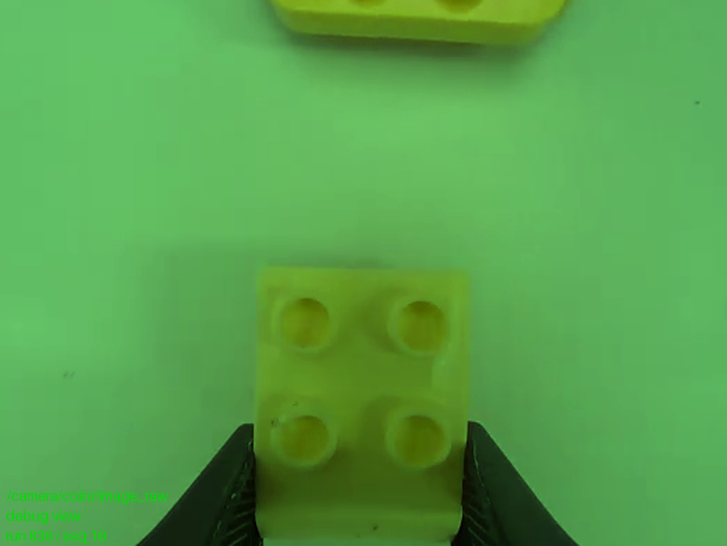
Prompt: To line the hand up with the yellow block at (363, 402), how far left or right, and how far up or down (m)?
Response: right by 0.002m; up by 0.018m

